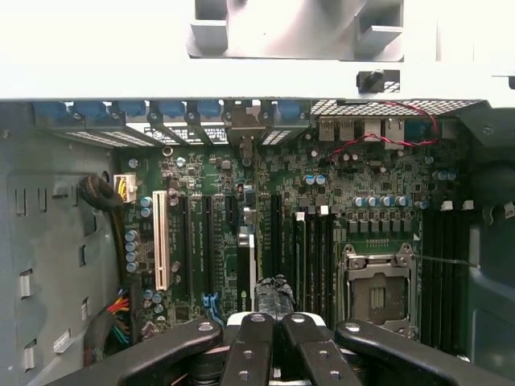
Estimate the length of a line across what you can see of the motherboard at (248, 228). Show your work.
Real size ≈ 27.4 cm
Edges: (125, 230), (422, 227)
Size in the image = sqrt((422 - 125)^2 + (230 - 227)^2) = 297 px
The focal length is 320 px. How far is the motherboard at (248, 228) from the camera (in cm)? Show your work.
Depth = focal length * real size / size in the image = 320 * 27.4 / 297 = 29.5 cm
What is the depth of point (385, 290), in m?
0.30
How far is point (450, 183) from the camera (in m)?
0.30
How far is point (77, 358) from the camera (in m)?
0.21
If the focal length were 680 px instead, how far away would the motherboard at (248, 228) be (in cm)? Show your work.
Depth = focal length * real size / size in the image = 680 * 27.4 / 297 = 62.7 cm
